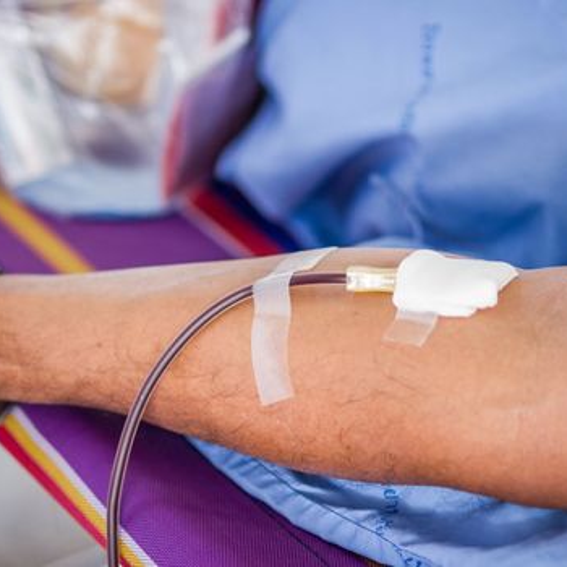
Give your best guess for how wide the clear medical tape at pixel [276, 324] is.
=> 1.7 cm
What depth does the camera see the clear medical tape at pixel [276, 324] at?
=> 64.6 cm
